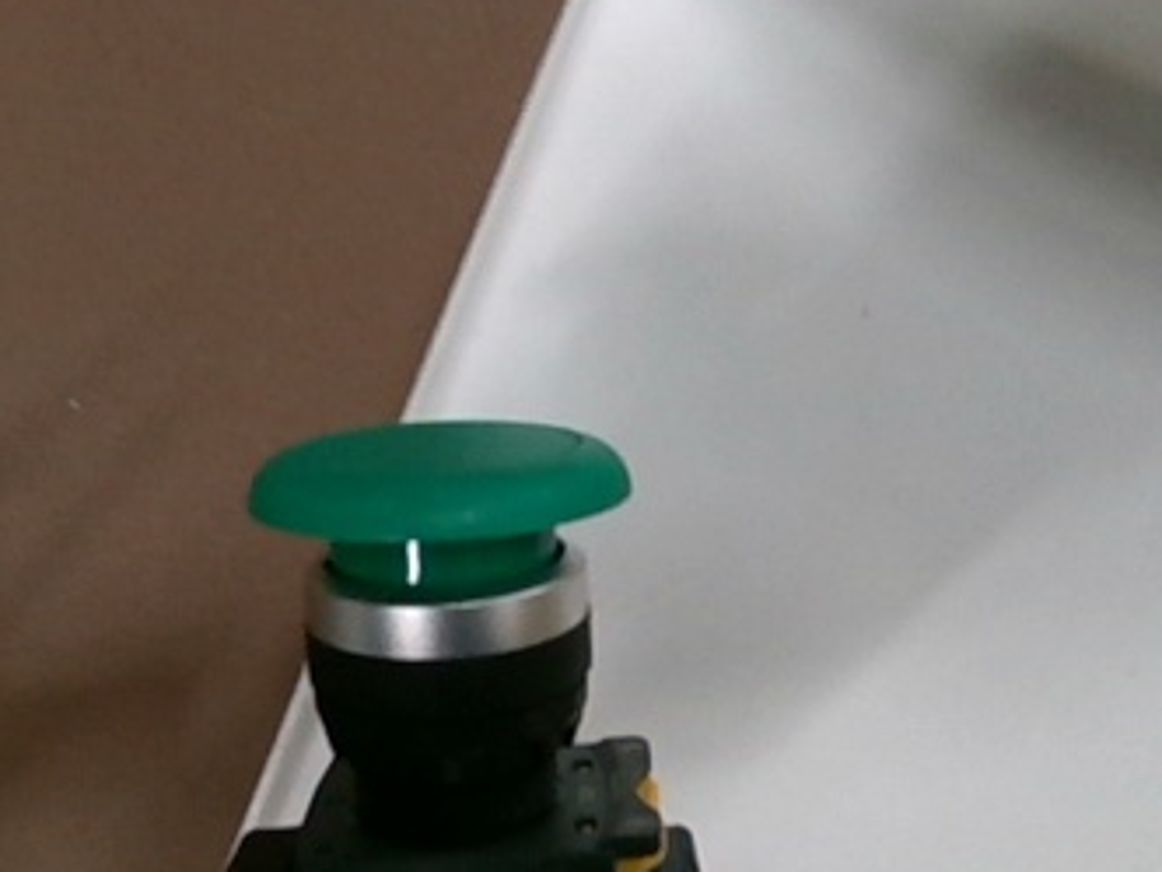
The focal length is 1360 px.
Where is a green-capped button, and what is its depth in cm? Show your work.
Location: (432, 513)
Endpoints: (253, 511), (596, 511)
Apparent size = 596 - 253 = 343 px
Actual size ≈ 3.4 cm
Distance from the camera = focal length × actual size / apparent size = 1360 × 3.4 / 343 = 13.5 cm
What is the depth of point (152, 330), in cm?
27.9
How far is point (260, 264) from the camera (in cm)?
27.8
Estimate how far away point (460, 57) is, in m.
0.274
